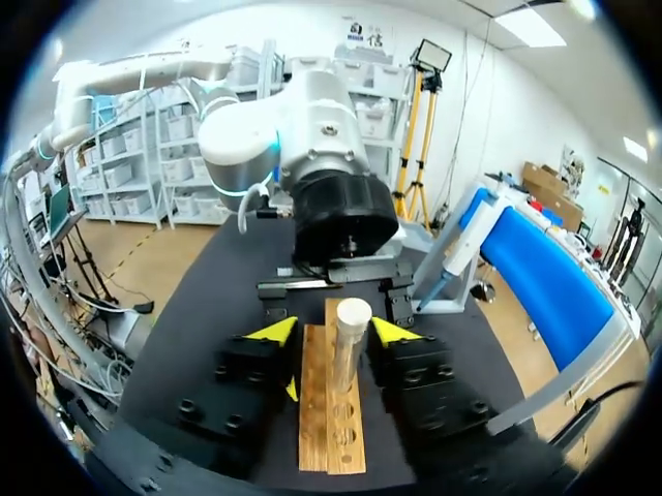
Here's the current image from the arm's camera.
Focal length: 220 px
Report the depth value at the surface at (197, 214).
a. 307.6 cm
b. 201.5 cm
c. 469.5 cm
b
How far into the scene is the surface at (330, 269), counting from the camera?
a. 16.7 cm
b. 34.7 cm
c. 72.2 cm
a
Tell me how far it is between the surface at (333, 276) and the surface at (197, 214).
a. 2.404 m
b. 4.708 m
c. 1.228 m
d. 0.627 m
a
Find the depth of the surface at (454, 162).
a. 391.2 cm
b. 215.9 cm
b
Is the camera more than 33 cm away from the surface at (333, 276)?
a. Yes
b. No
b
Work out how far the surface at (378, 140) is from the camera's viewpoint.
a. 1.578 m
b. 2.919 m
a
